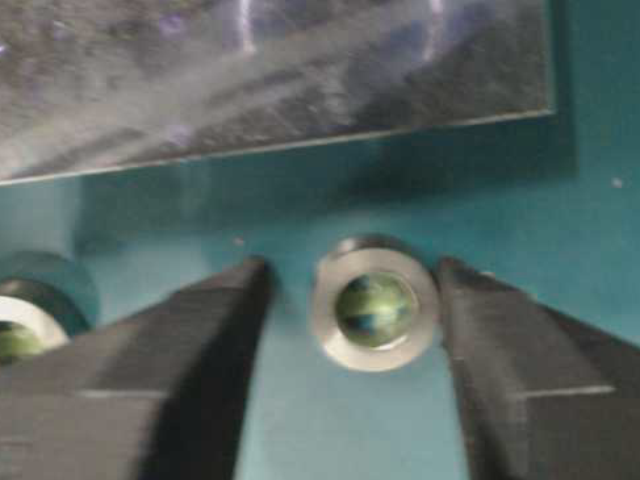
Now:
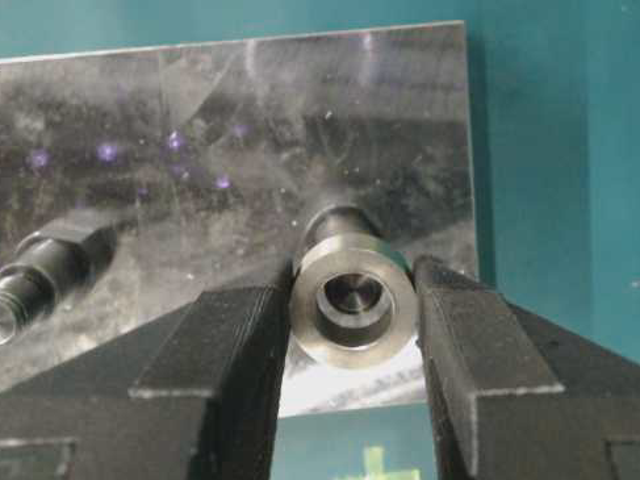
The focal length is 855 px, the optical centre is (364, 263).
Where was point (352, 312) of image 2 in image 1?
moved
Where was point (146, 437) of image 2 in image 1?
on the gripper
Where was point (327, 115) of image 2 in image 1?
out of view
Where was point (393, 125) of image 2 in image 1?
out of view
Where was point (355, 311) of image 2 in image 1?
moved
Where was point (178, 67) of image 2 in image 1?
out of view
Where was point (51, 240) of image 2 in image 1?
out of view
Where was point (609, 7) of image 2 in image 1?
out of view
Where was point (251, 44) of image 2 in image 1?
out of view
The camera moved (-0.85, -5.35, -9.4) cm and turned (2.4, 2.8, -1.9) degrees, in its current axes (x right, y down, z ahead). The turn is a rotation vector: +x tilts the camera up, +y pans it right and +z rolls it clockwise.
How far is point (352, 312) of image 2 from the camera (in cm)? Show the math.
Same point in image 1: it moved, so can't triangulate
Estimated depth ≈ 16.1 cm
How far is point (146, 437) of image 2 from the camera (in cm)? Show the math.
Same point in image 1: it moves with the camera, so can't triangulate
Estimated depth ≈ 8.2 cm
